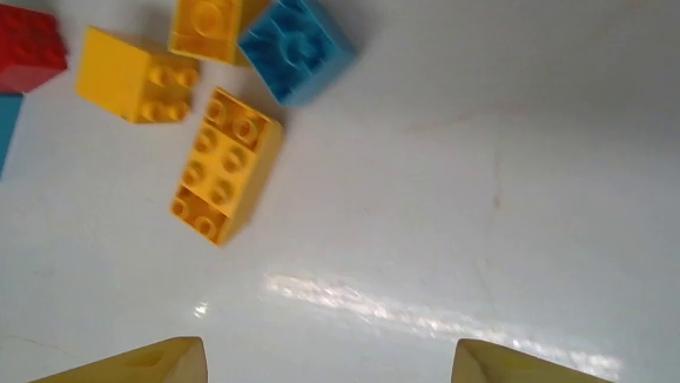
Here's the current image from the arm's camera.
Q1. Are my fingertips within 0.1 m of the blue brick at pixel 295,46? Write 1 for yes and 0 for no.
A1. 0

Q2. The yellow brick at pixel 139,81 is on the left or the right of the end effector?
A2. Left

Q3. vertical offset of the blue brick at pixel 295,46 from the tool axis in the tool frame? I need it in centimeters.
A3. 4.3 cm up

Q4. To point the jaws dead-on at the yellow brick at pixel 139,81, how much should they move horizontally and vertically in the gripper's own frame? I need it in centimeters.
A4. 8.0 cm left / 2.8 cm up

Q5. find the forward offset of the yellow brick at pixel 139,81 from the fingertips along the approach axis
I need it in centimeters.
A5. 12.4 cm

